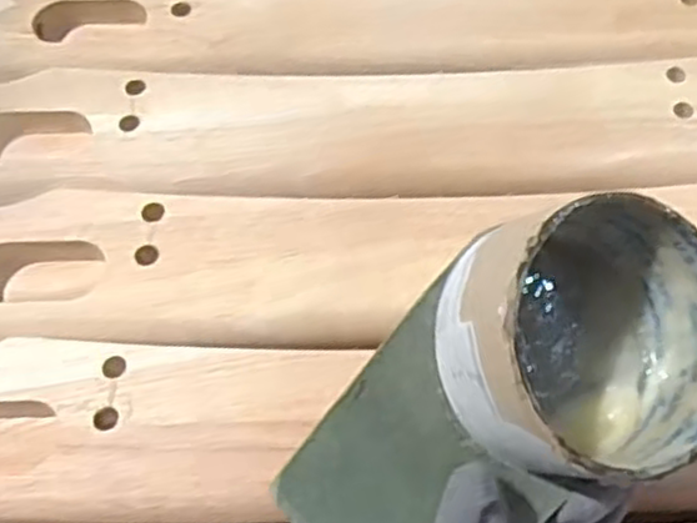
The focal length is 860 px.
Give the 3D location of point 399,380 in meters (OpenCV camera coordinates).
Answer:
(0.016, 0.036, 0.260)

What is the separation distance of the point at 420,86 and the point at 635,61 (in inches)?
4.36

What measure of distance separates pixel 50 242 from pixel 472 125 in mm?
203

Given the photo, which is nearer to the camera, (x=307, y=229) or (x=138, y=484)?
(x=138, y=484)

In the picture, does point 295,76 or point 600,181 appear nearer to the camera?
point 600,181

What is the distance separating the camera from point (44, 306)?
387mm

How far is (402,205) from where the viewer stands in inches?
15.50

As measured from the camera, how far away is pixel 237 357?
1.195 feet

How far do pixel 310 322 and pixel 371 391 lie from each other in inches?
4.65

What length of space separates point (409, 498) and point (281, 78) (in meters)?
0.250

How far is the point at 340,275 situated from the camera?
38.0 centimetres

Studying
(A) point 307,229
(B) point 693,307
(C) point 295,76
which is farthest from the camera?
(C) point 295,76

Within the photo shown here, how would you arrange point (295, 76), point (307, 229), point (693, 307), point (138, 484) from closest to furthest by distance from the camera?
point (693, 307)
point (138, 484)
point (307, 229)
point (295, 76)

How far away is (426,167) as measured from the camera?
1.331ft

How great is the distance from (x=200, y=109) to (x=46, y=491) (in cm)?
19.2

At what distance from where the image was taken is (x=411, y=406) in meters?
0.260

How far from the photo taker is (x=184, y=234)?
1.306 feet

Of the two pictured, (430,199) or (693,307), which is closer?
(693,307)

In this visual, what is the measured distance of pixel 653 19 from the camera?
1.429 feet

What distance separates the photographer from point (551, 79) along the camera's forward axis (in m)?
0.422

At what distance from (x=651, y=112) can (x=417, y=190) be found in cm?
12.2

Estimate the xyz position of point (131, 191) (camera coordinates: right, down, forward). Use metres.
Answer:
(-0.101, -0.033, 0.412)

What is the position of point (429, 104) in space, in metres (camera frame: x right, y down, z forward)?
(0.040, -0.078, 0.422)
